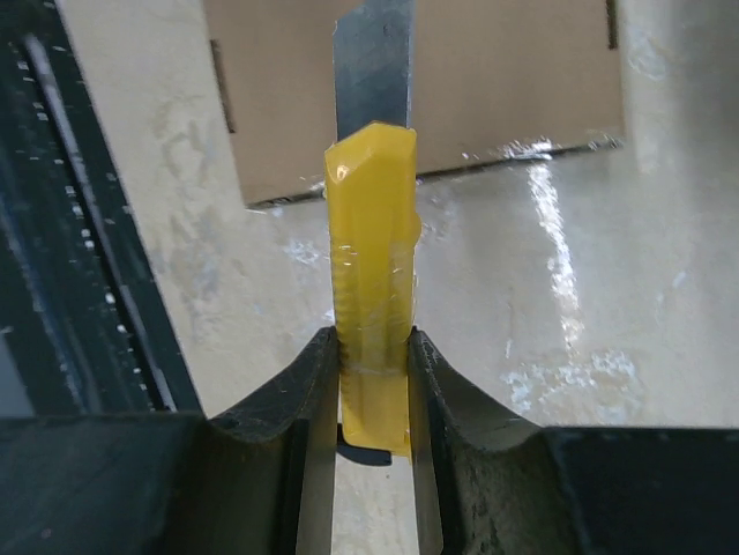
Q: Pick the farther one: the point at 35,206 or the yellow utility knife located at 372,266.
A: the point at 35,206
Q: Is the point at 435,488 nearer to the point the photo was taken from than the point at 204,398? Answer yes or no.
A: yes
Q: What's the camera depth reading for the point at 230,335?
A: approx. 32.0 centimetres
